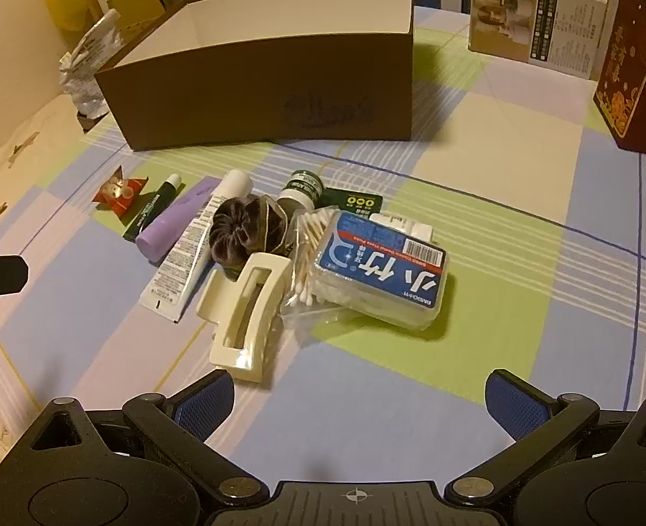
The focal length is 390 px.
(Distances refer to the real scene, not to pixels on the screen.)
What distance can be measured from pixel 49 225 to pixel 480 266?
1.507 feet

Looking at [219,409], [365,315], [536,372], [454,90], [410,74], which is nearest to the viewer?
[219,409]

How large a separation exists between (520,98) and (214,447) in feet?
1.531

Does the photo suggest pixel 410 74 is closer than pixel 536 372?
No

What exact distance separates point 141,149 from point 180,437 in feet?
1.475

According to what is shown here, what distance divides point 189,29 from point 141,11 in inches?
31.49

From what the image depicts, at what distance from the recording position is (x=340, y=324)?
0.867 ft

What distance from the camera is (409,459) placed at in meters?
0.206

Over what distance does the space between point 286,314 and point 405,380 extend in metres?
0.088

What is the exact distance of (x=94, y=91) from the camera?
1.044 metres

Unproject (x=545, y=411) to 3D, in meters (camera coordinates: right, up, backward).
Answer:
(0.055, -0.037, -0.083)

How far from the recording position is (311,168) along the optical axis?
0.366m

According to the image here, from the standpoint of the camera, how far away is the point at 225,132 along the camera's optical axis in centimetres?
40.3

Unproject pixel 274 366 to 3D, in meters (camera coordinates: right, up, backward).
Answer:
(-0.032, -0.068, -0.254)

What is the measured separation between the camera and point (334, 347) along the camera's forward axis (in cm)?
25.7

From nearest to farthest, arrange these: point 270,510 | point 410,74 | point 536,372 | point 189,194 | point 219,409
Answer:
point 270,510, point 219,409, point 536,372, point 410,74, point 189,194

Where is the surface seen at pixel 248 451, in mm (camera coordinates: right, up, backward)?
(-47, -114, -222)

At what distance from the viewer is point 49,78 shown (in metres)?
1.306

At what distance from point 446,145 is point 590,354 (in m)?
0.236

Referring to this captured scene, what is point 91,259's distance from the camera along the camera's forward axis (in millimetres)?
343

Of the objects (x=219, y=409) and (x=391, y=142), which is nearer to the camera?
(x=219, y=409)

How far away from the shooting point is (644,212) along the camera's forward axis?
0.281m

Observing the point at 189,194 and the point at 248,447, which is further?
the point at 189,194
